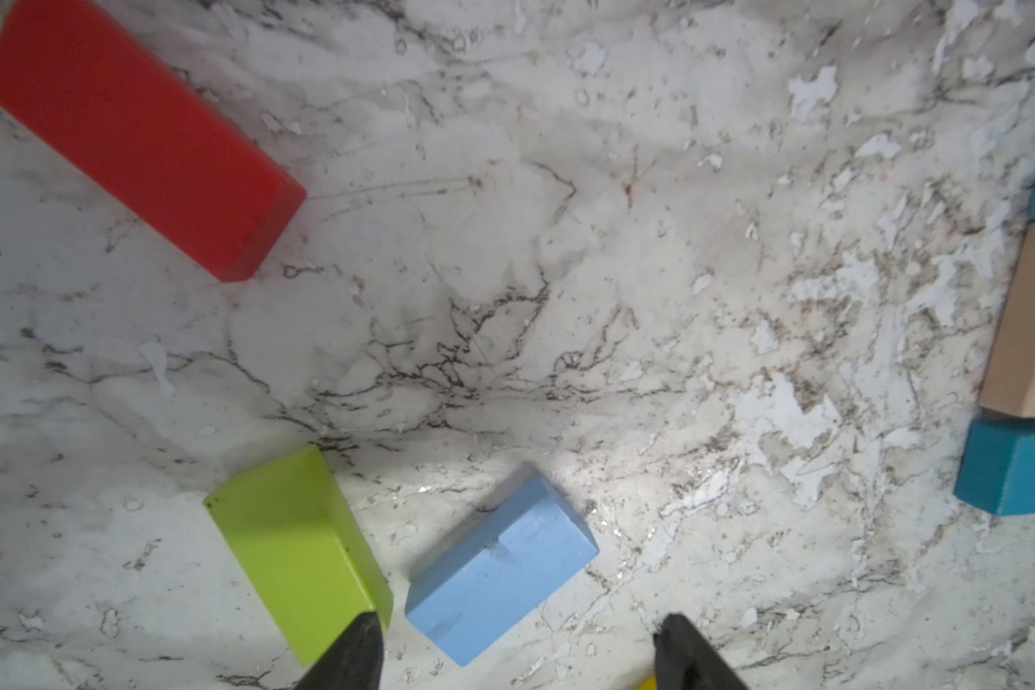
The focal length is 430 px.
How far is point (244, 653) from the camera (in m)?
0.15
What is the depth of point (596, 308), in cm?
13.6
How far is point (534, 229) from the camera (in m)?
0.13
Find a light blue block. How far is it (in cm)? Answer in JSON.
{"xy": [529, 546], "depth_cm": 13.6}
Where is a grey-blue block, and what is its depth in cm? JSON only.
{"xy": [1003, 478], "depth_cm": 15.0}
